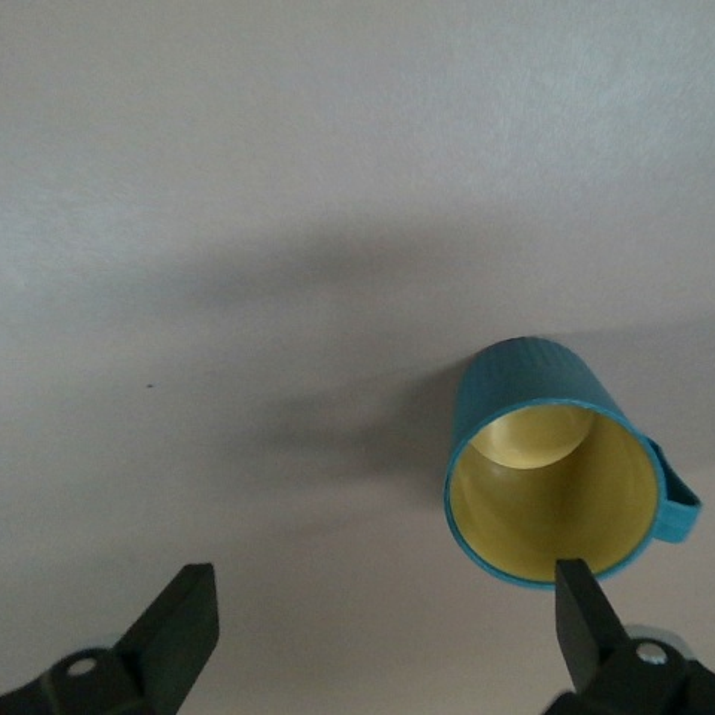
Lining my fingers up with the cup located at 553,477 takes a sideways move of 8.0 cm to the right.
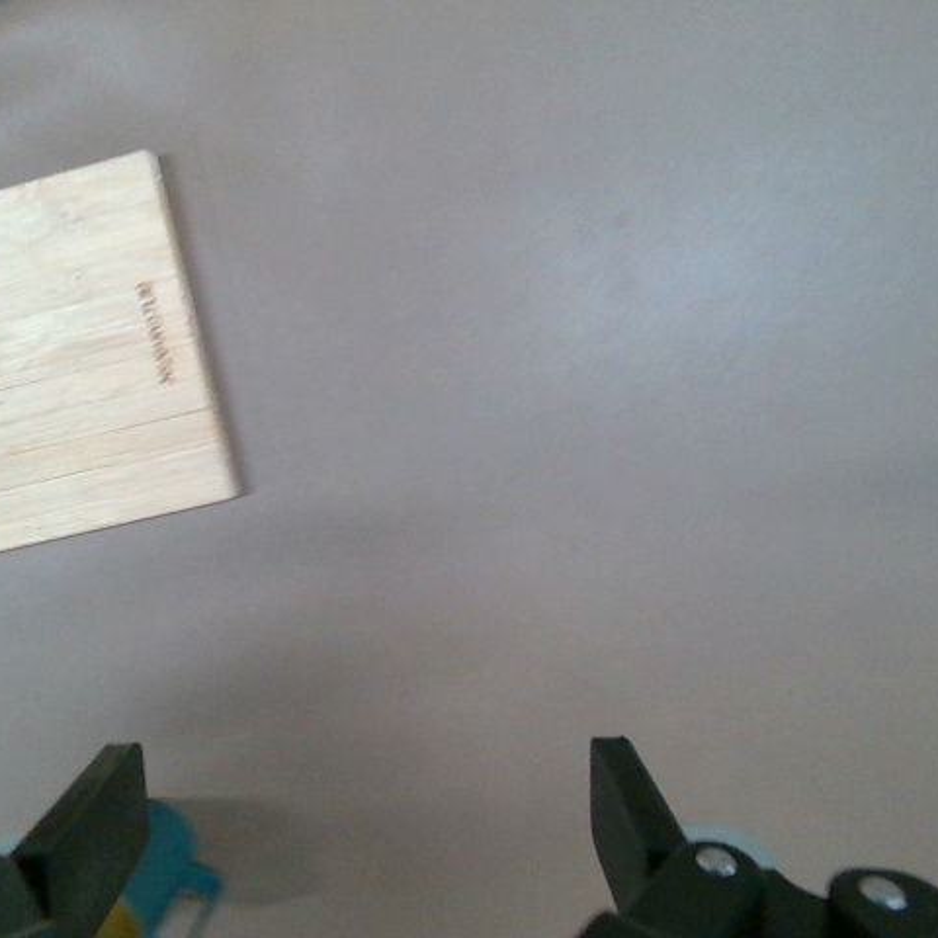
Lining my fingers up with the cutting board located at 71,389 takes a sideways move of 22.3 cm to the left.
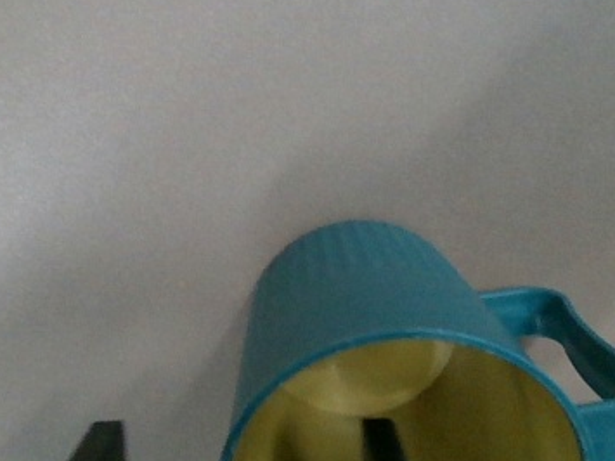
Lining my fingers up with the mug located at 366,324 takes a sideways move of 2.7 cm to the right.
